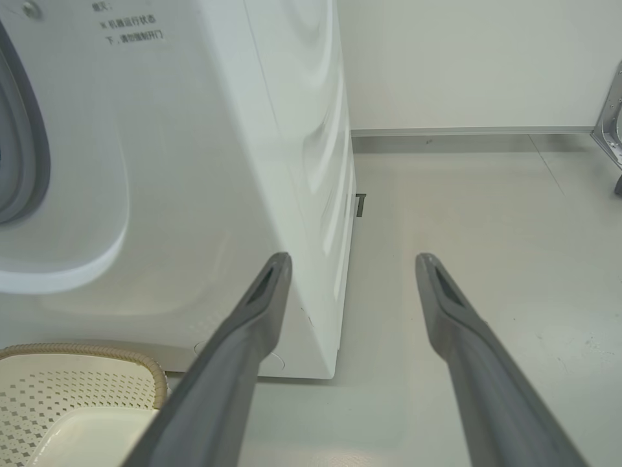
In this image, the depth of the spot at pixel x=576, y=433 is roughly 322 mm.
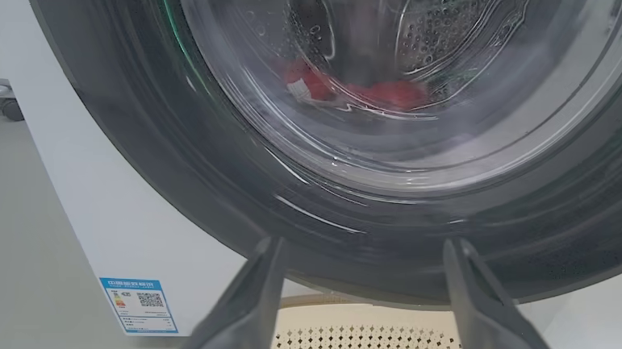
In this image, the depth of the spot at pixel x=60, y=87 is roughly 330 mm.
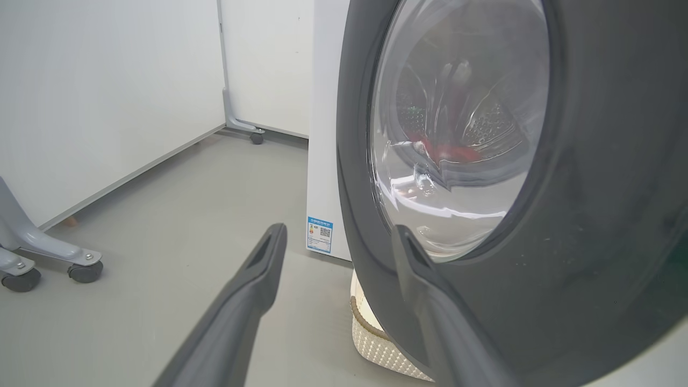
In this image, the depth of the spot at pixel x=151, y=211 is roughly 758 mm.
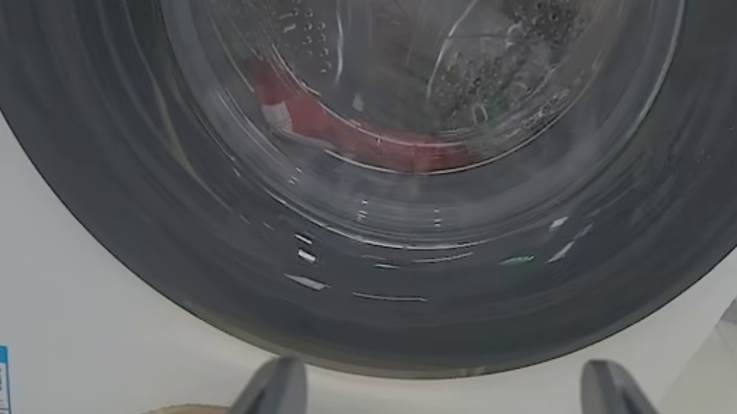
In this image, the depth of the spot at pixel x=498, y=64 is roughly 464 mm.
